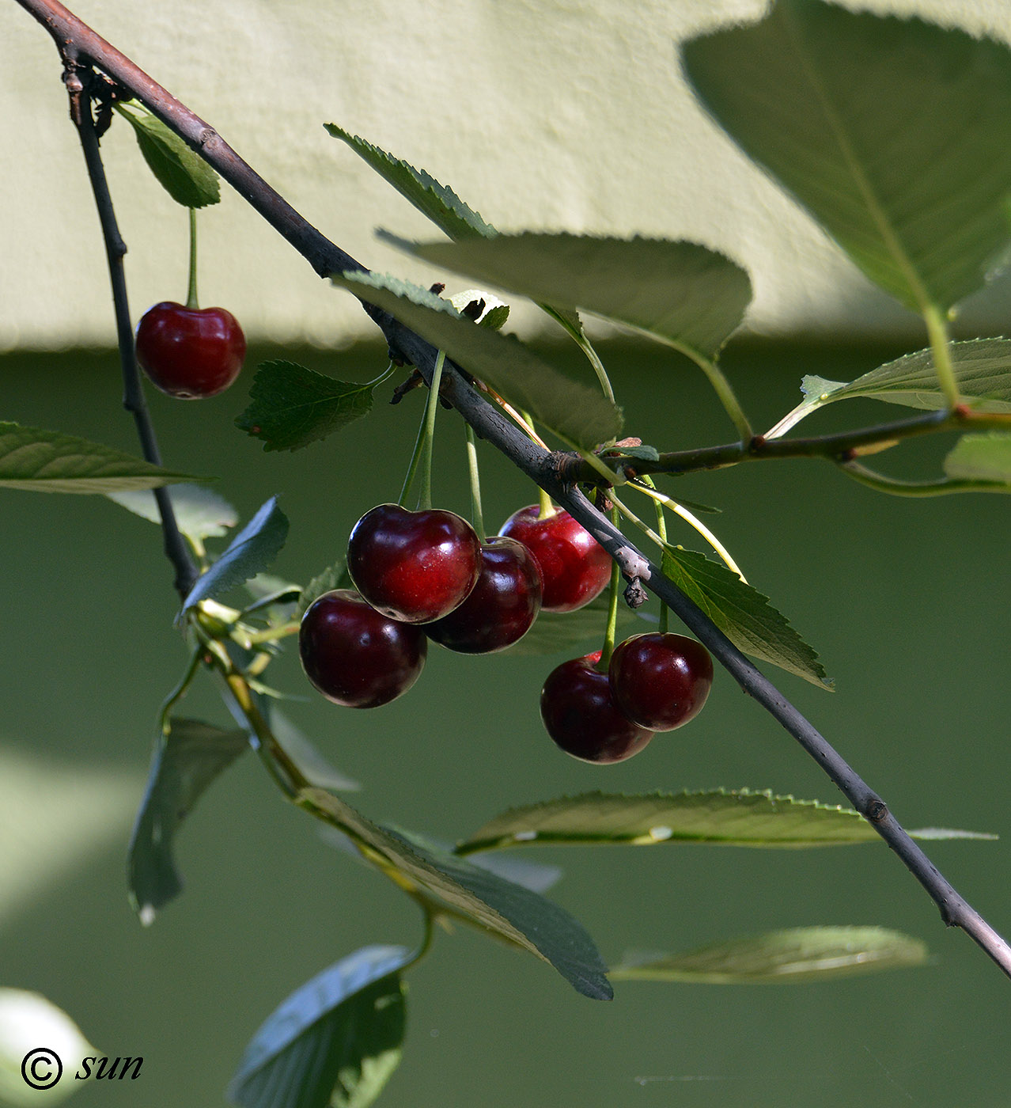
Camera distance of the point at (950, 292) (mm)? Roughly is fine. 137 millimetres
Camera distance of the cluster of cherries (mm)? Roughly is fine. 205 millimetres
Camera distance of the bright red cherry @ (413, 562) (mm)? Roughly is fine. 192 millimetres
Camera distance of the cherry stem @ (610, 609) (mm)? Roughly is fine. 224 millimetres
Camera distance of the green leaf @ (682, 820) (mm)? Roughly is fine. 231 millimetres
